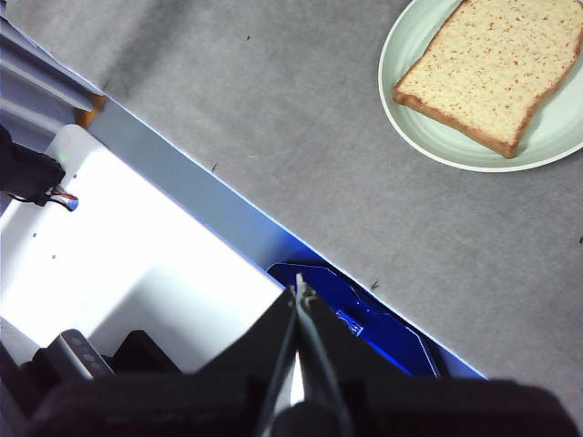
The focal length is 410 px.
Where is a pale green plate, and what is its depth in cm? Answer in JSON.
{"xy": [553, 137], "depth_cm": 33.4}
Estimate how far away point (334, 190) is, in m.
0.395
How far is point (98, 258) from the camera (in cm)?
48.8
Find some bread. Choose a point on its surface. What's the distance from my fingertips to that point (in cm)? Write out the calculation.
Where the fingertips would meet: at (298, 296), depth ≈ 13.4 cm
Bread: at (501, 55), depth ≈ 34.5 cm
Forward = object depth − fingertip depth = 34.5 − 13.4 = 21.1 cm
Right of the fingertips ≈ 16.9 cm
Down from the fingertips ≈ -16.2 cm
Total distance = √(forward² + right² + down²) = √(21.1² + 16.9² + (-16.2)²) = 31.5 cm
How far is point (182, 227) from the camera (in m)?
0.455
